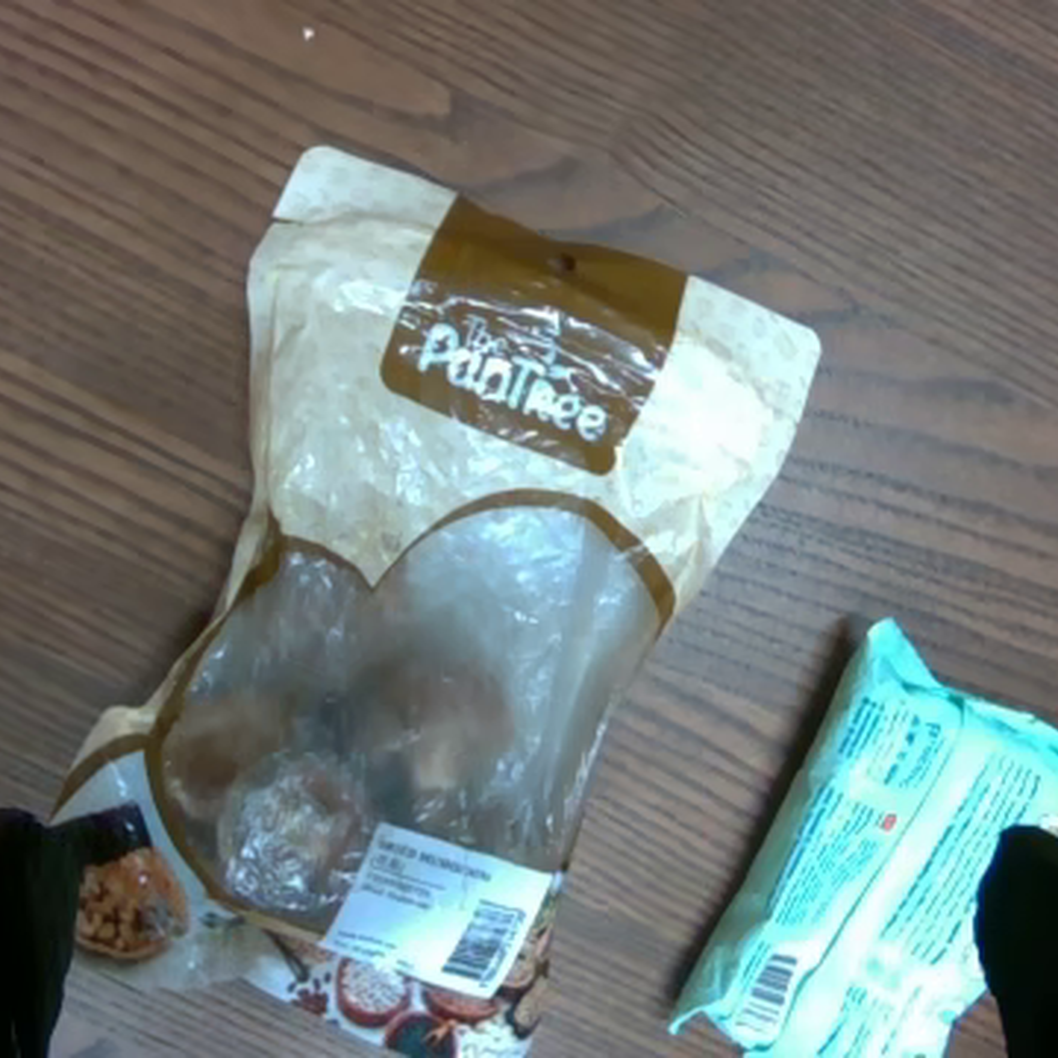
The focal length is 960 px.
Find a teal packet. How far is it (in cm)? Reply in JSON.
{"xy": [839, 974], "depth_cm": 26.3}
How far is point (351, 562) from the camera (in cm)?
23.6
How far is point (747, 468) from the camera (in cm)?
26.7
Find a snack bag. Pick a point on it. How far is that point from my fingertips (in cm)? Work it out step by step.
Where the fingertips would meet: pixel (508, 868), depth: about 9.5 cm
Snack bag: pixel (530, 398), depth: about 25.3 cm
Forward = object depth - fingertip depth = 25.3 - 9.5 = 15.8 cm
Right of the fingertips: about 0.4 cm
Down from the fingertips: about -6.9 cm
Total distance = sqrt(forward^2 + right^2 + down^2) = sqrt(15.8^2 + 0.4^2 + (-6.9)^2) = 17.2 cm
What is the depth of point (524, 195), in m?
0.27
